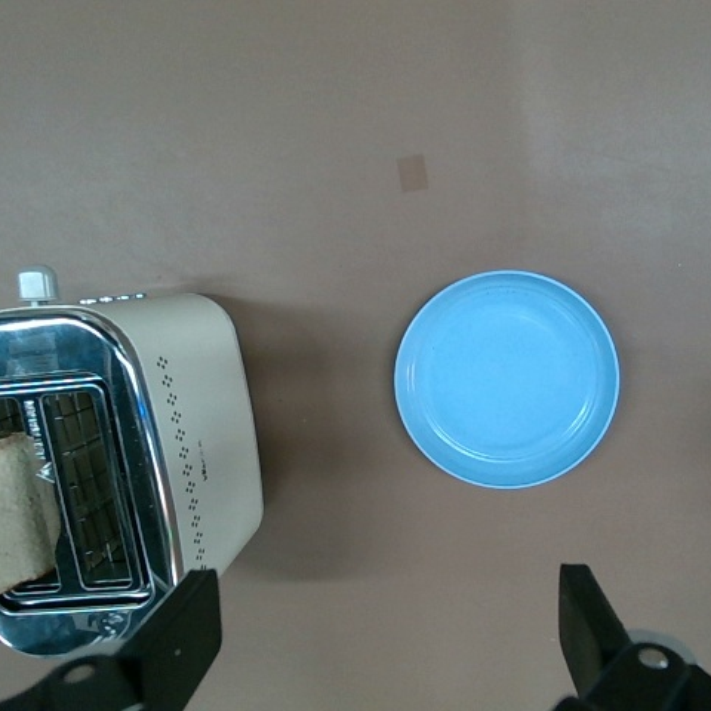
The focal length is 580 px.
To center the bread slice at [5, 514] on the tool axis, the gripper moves 271 mm to the left and 58 mm down.
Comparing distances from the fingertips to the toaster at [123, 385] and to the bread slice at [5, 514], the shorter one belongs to the toaster.
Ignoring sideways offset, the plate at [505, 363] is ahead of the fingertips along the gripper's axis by 363 mm.
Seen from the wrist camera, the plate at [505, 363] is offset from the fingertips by 79 mm to the right.
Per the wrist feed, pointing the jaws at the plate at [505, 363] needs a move up.
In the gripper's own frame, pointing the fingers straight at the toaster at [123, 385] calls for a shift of 187 mm to the left and 29 mm up.
